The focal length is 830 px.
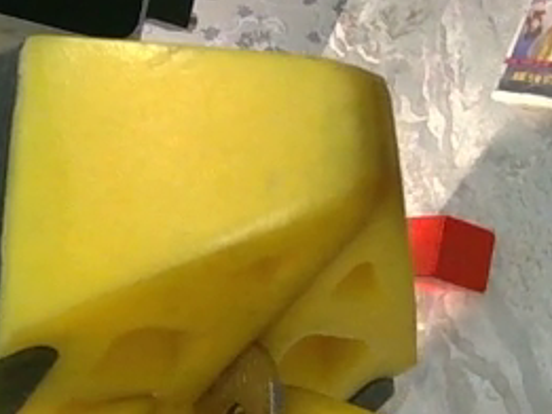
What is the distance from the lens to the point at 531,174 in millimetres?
389

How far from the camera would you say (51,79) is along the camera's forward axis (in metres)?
0.078

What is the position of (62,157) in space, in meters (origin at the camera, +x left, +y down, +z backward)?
(0.020, -0.005, -0.076)

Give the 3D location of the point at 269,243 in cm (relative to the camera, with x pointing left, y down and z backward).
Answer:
(0.1, 0.3, -7.5)

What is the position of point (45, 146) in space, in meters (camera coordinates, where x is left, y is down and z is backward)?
(0.022, -0.006, -0.076)

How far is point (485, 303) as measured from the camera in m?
0.392

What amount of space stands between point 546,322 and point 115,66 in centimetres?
31.1

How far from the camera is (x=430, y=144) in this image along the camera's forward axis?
47.1 centimetres

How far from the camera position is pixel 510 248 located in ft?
1.274

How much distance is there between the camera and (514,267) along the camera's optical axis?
1.252 feet

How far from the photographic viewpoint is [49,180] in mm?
75

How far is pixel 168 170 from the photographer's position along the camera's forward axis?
0.076 metres

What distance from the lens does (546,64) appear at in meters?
0.373
